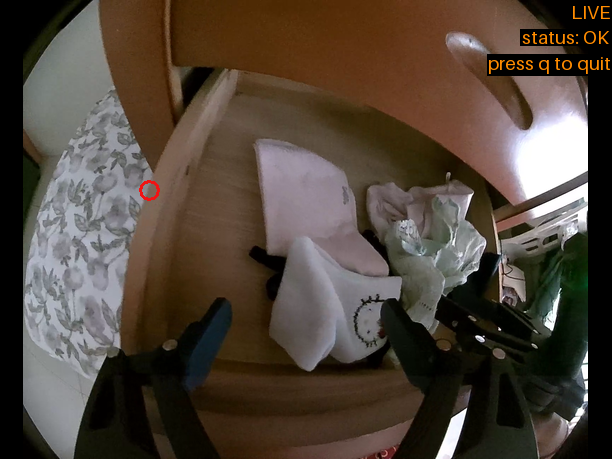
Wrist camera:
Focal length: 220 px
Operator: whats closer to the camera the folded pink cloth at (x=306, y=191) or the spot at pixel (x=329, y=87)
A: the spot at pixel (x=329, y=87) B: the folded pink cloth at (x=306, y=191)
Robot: A
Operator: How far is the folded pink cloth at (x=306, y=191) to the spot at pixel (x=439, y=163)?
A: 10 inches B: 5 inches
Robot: A
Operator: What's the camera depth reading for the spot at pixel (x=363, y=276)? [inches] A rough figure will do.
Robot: 5 inches
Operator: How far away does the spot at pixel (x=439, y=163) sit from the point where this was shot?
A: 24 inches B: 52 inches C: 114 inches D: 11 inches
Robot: D
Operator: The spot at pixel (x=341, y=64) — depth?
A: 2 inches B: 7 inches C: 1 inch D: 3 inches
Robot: D
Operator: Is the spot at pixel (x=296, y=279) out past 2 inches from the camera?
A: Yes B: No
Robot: A
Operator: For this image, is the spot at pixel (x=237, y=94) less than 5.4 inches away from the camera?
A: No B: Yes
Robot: A
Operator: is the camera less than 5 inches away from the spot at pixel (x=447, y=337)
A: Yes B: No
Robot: B
